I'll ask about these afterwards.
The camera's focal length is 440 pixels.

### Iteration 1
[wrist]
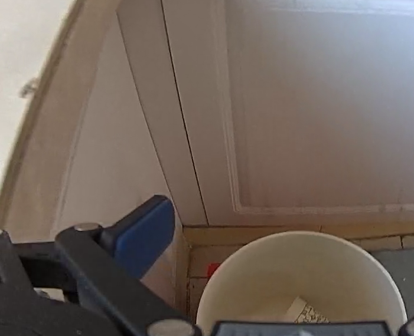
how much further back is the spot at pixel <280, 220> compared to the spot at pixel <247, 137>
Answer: by 24.8cm
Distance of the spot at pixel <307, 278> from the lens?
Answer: 63.3cm.
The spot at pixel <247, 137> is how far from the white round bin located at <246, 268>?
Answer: About 22.1cm.
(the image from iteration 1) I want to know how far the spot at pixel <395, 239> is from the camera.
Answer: It's roughly 99.6cm from the lens.
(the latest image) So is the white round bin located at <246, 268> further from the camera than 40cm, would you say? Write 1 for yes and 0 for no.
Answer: 1

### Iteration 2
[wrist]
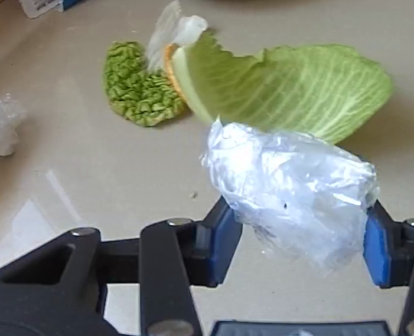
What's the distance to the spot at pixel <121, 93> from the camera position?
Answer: The depth is 34.2cm.
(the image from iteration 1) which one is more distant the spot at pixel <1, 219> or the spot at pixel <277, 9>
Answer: The spot at pixel <277, 9> is further away.

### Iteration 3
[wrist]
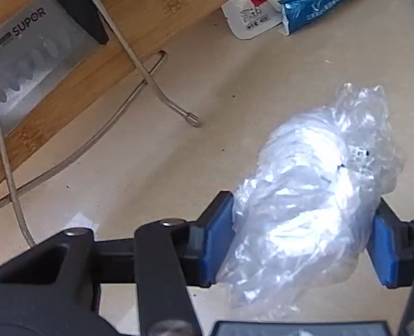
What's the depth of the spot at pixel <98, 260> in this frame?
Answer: 9.8cm, roughly.
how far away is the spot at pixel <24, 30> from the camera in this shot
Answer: The depth is 22.0cm.
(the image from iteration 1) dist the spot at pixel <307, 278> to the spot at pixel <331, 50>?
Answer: It comes to 33.4cm.

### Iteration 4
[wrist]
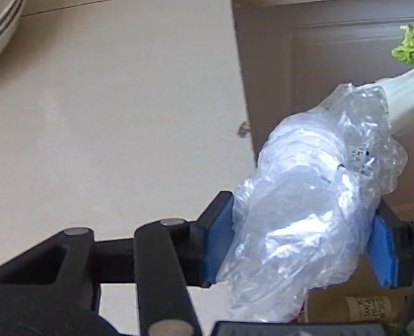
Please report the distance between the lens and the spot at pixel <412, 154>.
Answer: The camera is 77.8cm from the spot at pixel <412, 154>.
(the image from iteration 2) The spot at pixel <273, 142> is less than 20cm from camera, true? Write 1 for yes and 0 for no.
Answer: 1
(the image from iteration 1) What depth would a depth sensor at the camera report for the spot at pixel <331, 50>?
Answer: It's 52.2cm away.
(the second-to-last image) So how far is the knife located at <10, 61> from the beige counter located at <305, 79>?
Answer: Straight line: 21.2cm.
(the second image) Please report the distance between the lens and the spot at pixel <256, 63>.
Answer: The depth is 32.1cm.
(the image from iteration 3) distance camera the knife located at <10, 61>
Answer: Close to 21.9cm.
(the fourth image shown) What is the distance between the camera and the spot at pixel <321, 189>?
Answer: Around 12.6cm.
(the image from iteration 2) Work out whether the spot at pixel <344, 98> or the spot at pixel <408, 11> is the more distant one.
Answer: The spot at pixel <408, 11> is more distant.
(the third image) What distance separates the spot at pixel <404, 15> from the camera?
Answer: Its depth is about 35.9cm.
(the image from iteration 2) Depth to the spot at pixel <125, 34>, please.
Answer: It's roughly 41.0cm from the lens.
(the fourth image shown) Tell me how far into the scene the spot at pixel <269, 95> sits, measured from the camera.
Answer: It's about 64.0cm away.
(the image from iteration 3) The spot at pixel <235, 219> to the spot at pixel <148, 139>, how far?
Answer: Looks like 19.9cm.
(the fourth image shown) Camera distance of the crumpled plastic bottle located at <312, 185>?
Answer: Estimated at 12.8cm.
